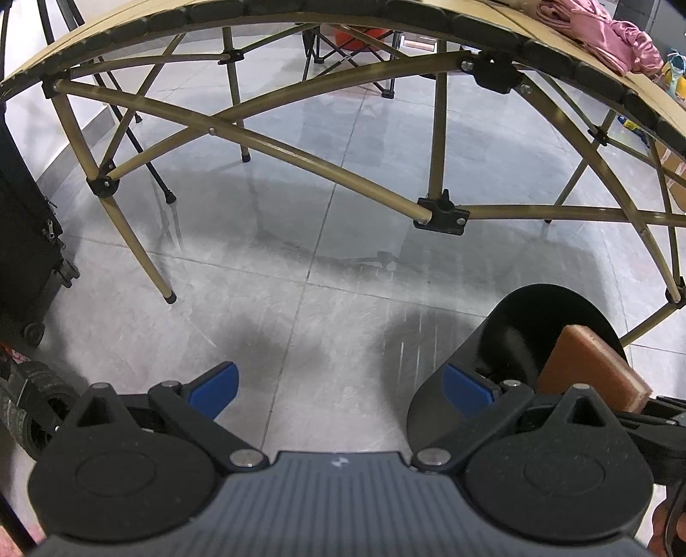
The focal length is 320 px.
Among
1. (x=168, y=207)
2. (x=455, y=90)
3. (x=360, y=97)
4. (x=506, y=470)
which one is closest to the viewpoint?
(x=506, y=470)

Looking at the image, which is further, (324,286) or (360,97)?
(360,97)

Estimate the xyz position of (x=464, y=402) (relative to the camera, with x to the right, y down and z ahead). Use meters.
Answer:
(0.048, 0.045, 0.113)

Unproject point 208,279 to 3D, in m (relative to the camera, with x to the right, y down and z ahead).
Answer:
(-0.261, -0.013, 0.588)

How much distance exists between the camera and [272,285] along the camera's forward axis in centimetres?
59.1

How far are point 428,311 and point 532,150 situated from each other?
0.808 m

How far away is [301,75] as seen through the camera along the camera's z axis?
42.30 inches

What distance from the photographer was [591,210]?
0.747 feet

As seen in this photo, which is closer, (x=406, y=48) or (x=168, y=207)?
(x=168, y=207)

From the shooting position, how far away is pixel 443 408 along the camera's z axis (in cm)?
30.5

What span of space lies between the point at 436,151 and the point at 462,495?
31.0 centimetres

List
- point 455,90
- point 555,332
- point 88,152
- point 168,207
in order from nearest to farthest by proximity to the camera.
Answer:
1. point 88,152
2. point 555,332
3. point 168,207
4. point 455,90

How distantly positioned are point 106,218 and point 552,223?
1.196 meters

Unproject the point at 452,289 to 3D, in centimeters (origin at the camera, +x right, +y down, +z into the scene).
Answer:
(21.6, 0.6, 60.5)

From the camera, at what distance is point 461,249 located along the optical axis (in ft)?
2.155

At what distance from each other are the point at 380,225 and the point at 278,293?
26.2cm

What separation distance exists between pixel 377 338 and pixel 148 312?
17.32 inches

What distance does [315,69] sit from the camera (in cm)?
111.1

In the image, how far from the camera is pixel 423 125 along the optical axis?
2.977ft

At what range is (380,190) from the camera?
0.258 metres

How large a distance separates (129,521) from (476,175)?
0.929m

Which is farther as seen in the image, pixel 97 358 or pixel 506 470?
pixel 97 358

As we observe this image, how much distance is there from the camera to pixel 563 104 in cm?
126.3
